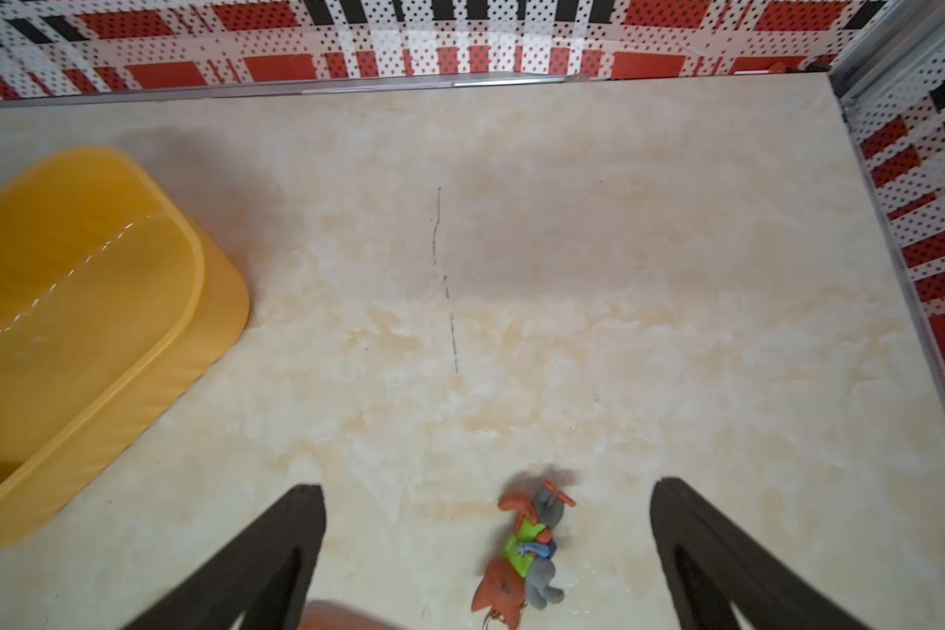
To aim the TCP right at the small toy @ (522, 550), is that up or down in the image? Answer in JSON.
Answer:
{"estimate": "down"}
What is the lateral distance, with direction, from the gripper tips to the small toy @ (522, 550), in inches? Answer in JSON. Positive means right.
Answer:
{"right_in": 0.9}
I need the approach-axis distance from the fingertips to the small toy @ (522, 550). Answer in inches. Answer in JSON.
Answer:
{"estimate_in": 2.8}
